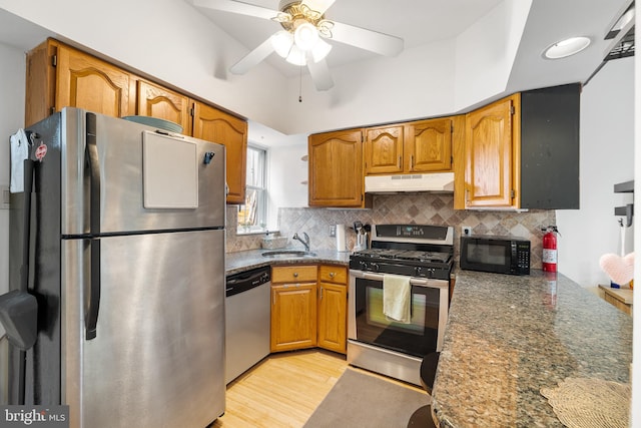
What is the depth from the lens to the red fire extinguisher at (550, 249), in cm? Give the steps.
Edge pixels: (550, 226), (549, 272)
Actual span across the view ≈ 35.2 cm
Span in pixels = √((550 - 549)² + (272 - 226)²) = 46 px
Focal length ≈ 270 px
Distance = focal length × actual span / span in pixels = 270 × 35.2 / 46 = 206.6 cm
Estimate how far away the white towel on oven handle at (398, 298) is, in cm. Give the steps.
Edge pixels: (397, 275), (396, 321)
Actual span across the view ≈ 36.8 cm
Span in pixels = √((397 - 396)² + (321 - 275)²) = 46 px
Distance = focal length × actual span / span in pixels = 270 × 36.8 / 46 = 216.0 cm
